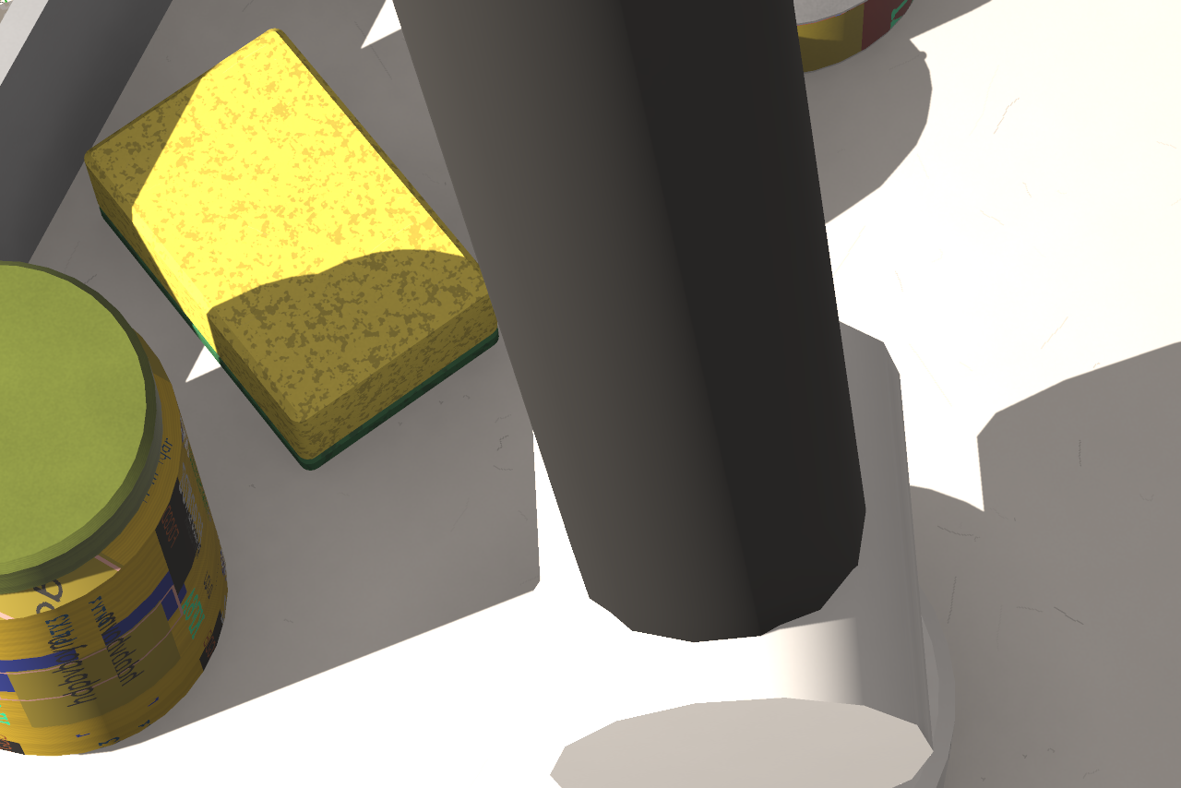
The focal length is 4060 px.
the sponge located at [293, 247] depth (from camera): 98.8 centimeters
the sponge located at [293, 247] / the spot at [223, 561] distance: 7.8 centimeters
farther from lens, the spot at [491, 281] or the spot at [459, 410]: the spot at [459, 410]
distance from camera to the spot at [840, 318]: 101.3 centimeters
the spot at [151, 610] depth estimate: 91.7 centimeters
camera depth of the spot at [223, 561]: 97.9 centimeters
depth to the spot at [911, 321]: 101.2 centimeters
